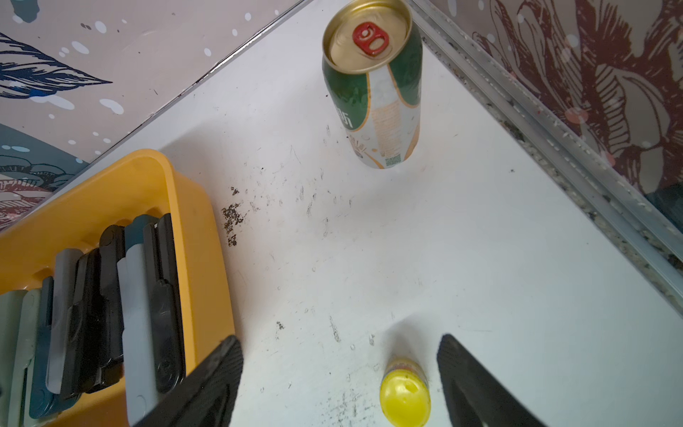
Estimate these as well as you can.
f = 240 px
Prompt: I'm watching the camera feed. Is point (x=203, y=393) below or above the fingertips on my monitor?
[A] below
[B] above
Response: A

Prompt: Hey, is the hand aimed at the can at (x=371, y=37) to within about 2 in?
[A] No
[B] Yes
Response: A

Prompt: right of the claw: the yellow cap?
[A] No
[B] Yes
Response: B

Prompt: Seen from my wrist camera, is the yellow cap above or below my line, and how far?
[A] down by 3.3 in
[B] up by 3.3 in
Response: A

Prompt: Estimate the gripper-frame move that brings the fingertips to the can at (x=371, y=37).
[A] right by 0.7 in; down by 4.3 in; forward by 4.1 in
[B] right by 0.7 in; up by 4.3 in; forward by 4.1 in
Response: B

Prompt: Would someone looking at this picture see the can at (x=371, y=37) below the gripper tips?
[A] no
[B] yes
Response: A

